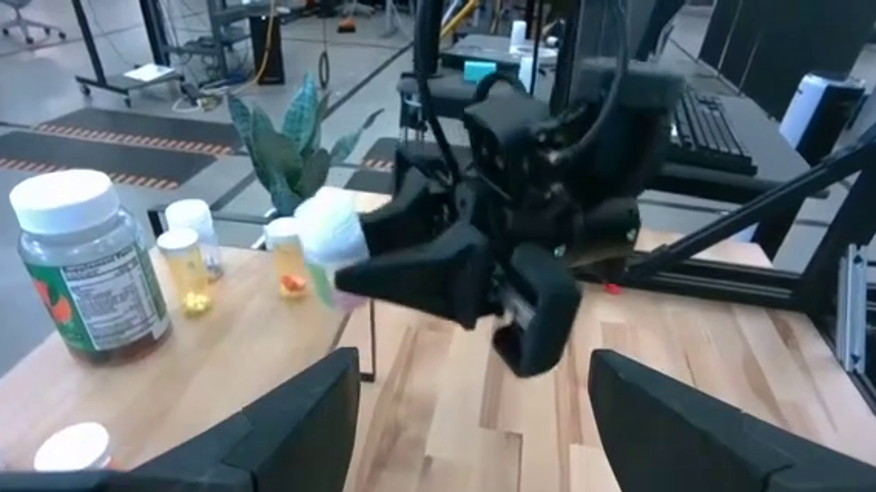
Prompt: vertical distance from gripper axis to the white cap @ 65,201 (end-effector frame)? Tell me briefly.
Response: Target offset 5 millimeters up.

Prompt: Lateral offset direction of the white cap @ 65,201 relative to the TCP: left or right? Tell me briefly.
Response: Left for the white cap @ 65,201.

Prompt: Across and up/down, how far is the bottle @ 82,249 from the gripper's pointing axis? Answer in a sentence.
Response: Shift 208 millimeters to the left and 22 millimeters down.

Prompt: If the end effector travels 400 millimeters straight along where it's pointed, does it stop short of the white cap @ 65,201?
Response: Nope

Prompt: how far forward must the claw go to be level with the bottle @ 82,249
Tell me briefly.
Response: Estimated 172 millimeters.

